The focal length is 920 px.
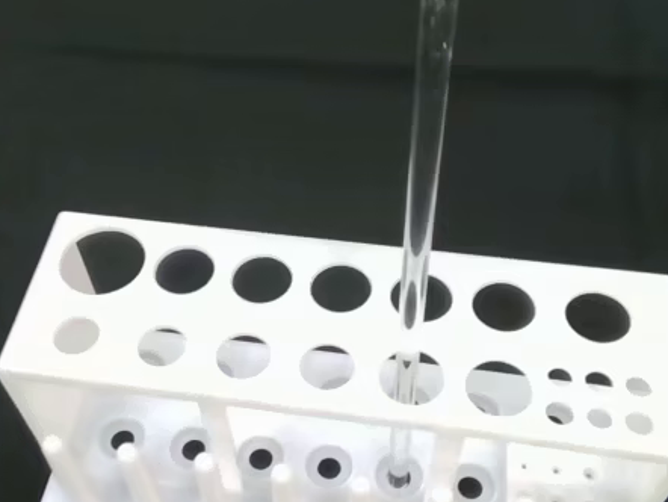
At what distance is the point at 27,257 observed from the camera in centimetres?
44.7

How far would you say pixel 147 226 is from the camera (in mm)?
345

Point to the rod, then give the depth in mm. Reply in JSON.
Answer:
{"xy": [422, 204], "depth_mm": 251}

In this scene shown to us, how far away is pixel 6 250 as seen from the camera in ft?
1.476

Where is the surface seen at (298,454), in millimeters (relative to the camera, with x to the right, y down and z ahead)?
(-15, 84, 377)

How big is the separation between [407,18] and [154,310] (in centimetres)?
29.7

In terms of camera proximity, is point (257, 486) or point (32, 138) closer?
point (257, 486)

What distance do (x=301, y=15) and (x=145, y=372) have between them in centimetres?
30.9

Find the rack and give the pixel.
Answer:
(334, 430)

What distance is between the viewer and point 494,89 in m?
0.514

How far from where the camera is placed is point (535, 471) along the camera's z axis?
14.12 inches

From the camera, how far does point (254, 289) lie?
1.169 ft

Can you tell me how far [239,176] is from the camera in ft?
1.568

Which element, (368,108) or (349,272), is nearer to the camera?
(349,272)

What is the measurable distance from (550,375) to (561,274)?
4.0 cm

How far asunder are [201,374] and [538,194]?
22.9cm

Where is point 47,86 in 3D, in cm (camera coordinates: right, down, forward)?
(-16.0, -9.2, 52.0)

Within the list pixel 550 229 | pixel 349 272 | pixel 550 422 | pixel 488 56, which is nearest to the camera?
pixel 550 422

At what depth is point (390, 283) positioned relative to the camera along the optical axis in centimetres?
32.7
